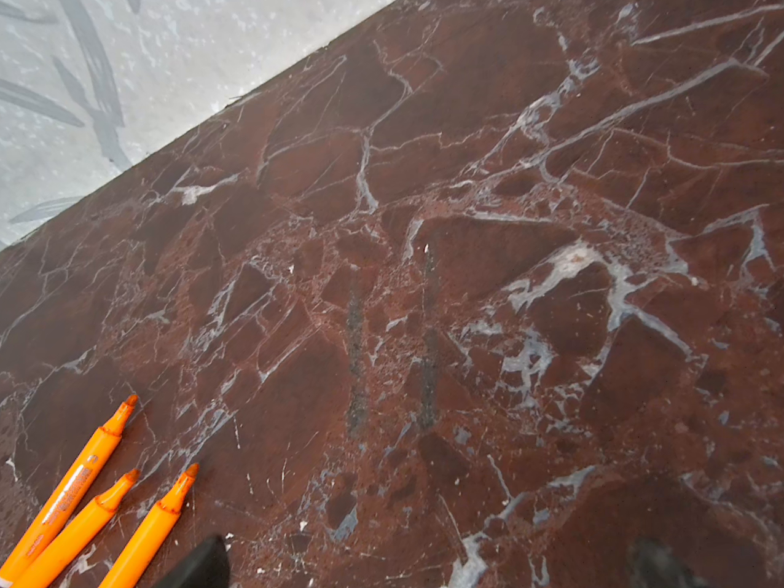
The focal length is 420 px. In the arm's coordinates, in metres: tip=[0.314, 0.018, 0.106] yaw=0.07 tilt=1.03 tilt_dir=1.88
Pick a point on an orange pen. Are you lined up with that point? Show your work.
Orange pen: at (59, 508)
Where the gripper would land if lowered straight down: (505, 560)
Offset right in the image ≈ -0.281 m
Offset up in the image ≈ 0.032 m
Image right, in the arm's axes = (cos(yaw), sin(yaw)) = (cos(0.07), sin(0.07)) = (0.998, 0.070)
Image up, in the arm's axes = (-sin(yaw), cos(yaw)) = (-0.070, 0.998)
Move = offset right * image right + offset up * image up = -0.281 * (0.998, 0.070) + 0.032 * (-0.070, 0.998) = (-0.283, 0.012) m
New position = tip + move = (0.314, 0.018) + (-0.283, 0.012) = (0.031, 0.030) m
Distance to move = sqrt((-0.283)^2 + 0.012^2) = 0.283 m
Lined up (within 0.02 m)? 0.283 >= 0.02, so no
